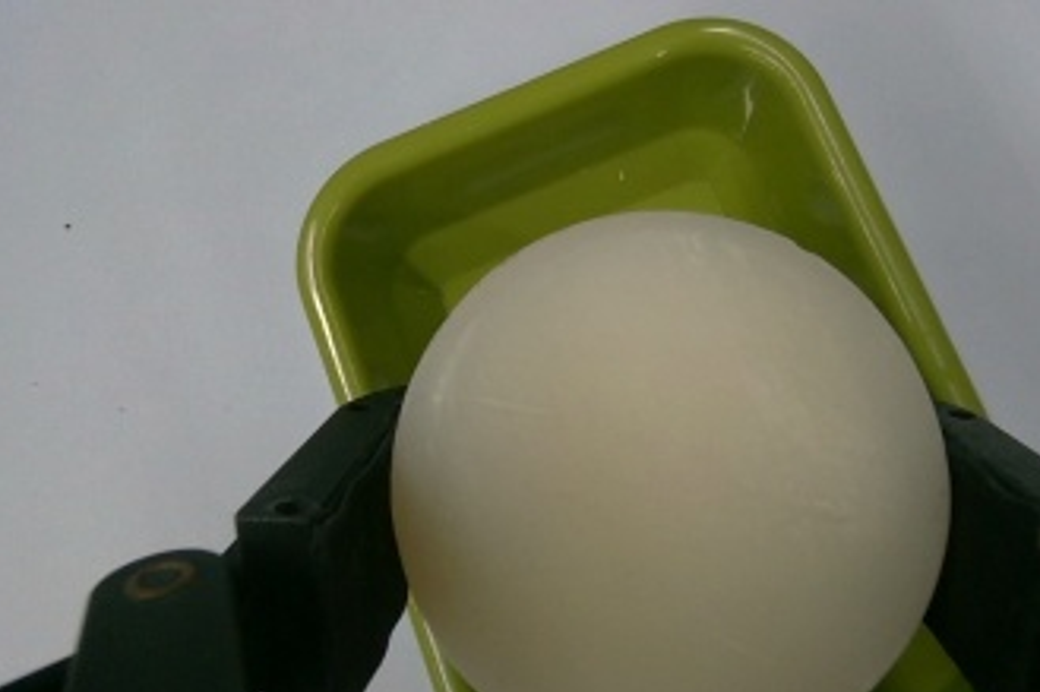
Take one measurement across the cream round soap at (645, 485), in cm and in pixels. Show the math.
Physical size: about 6.2 cm
Endpoints: (393, 485), (946, 485)
Size in the image = 946 - 393 = 553 px
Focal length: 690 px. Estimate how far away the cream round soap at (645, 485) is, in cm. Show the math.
Distance from the camera = focal length * physical size / size in the image = 690 * 6.2 / 553 = 7.7 cm
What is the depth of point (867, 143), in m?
0.143
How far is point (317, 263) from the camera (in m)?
0.112
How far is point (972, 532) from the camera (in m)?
0.075
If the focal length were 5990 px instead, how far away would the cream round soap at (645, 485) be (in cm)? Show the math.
Distance from the camera = focal length * physical size / size in the image = 5990 * 6.2 / 553 = 67.2 cm
